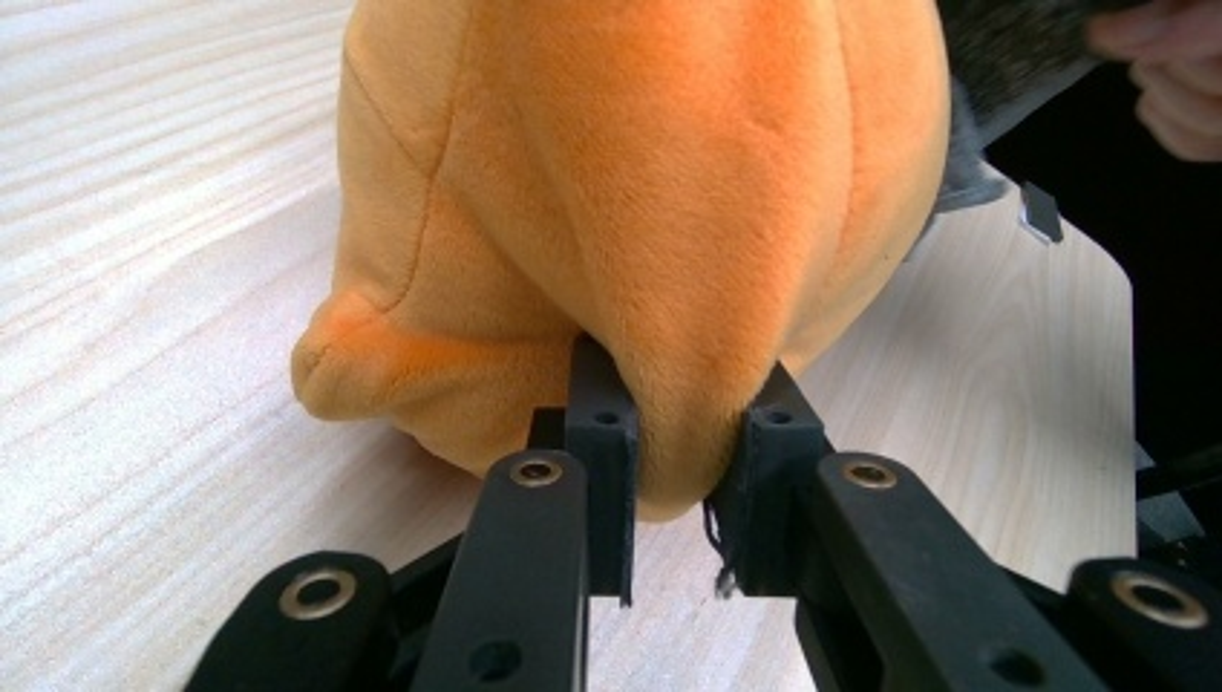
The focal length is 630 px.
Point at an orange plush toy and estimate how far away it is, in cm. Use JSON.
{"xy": [649, 217], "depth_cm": 7.4}
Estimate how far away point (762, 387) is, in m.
0.084
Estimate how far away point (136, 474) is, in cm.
12.2
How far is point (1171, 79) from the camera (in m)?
0.167
